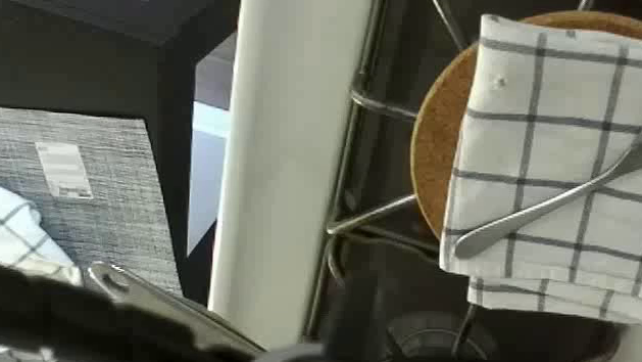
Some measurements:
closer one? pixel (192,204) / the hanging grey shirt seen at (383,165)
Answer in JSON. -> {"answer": null}
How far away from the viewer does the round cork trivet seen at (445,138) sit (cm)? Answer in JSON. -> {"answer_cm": 41.0}
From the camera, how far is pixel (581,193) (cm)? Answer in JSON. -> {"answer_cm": 38.1}
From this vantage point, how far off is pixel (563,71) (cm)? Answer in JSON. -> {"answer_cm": 35.0}
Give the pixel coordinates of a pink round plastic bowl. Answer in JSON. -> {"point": null}
